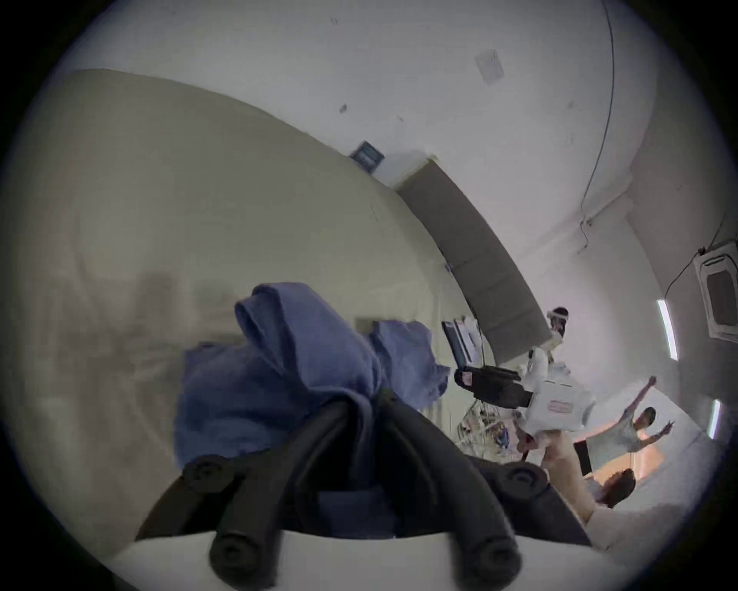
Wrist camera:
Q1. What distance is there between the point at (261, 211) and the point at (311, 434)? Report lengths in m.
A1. 0.340 m

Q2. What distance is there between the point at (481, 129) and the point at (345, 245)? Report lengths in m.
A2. 1.359 m

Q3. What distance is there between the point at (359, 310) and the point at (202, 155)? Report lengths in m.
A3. 0.401 m

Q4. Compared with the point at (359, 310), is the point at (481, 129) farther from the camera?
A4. yes

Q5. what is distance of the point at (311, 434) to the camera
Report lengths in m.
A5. 0.067 m

